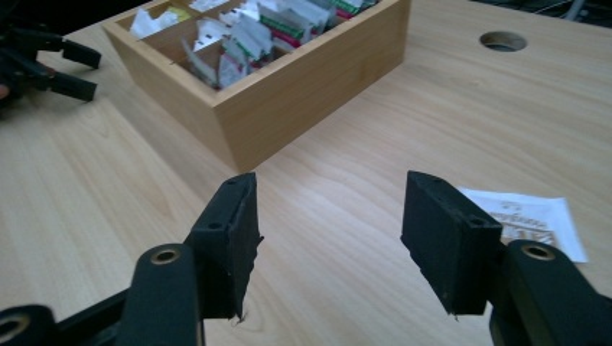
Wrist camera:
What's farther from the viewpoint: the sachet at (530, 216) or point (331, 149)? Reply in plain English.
It's point (331, 149).
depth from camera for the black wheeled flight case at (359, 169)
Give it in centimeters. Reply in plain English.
I can't see the black wheeled flight case here.
